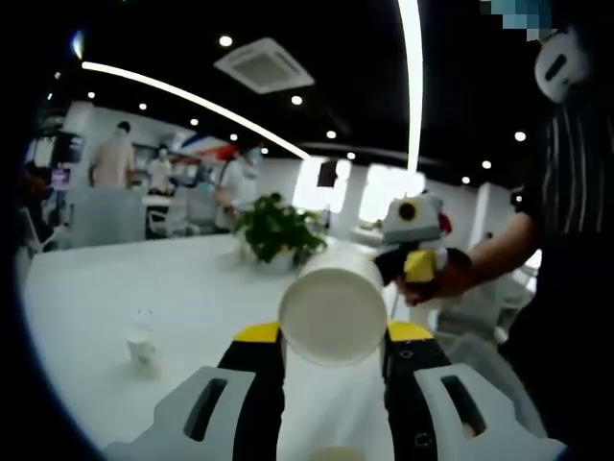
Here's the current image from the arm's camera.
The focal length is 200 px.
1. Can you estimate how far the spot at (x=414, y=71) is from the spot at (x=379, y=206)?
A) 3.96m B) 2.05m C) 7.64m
A
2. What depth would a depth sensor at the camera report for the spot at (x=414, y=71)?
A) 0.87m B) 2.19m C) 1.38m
C
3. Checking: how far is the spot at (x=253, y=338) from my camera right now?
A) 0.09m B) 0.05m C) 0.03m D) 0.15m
A
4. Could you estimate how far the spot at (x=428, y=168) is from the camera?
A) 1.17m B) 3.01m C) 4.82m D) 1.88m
C
